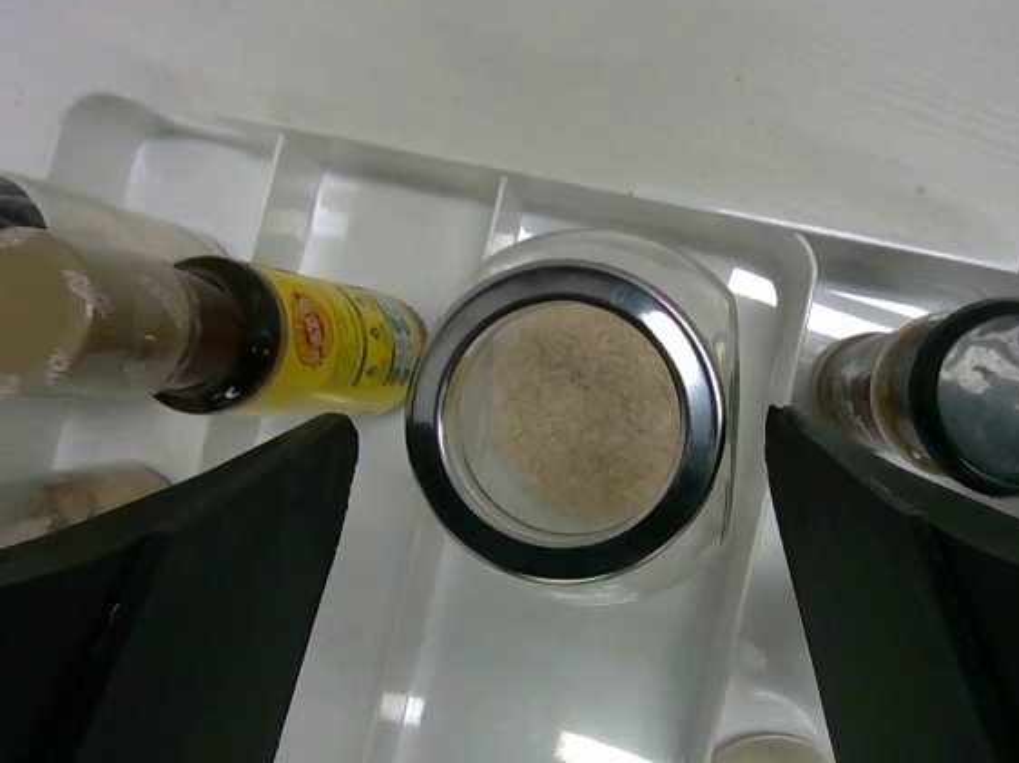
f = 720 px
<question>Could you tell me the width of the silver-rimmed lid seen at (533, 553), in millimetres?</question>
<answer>62</answer>
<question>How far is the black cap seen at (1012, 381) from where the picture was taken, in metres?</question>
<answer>0.143</answer>
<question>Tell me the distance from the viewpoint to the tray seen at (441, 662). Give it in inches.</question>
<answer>9.9</answer>
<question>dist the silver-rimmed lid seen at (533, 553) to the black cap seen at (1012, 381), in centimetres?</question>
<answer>10.1</answer>
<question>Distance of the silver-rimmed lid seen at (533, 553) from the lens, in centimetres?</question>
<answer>13.8</answer>
